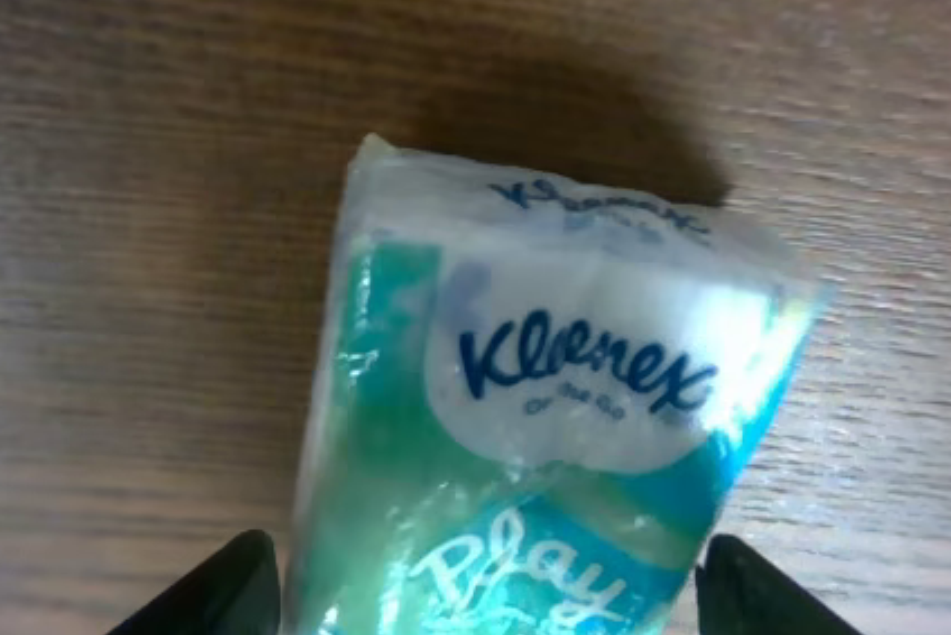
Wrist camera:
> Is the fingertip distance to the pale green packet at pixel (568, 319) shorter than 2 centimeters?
No.
